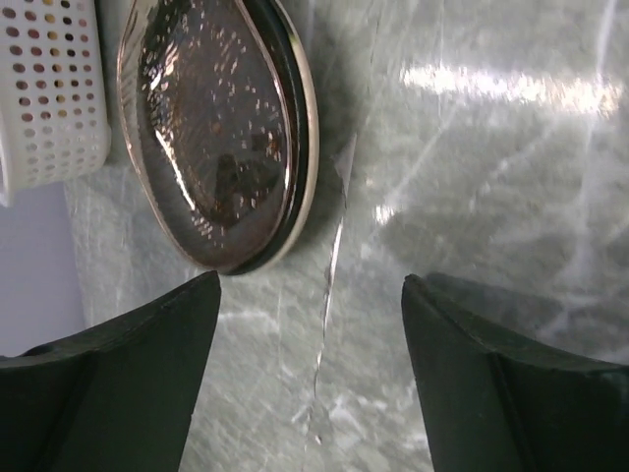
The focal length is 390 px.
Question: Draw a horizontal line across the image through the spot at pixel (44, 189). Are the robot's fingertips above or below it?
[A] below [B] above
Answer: [A] below

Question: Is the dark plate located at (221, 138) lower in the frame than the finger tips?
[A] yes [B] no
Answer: [B] no

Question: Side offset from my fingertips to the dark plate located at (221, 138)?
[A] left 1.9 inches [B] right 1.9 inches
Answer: [A] left 1.9 inches

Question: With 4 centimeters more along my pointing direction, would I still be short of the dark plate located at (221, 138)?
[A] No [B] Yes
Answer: [B] Yes

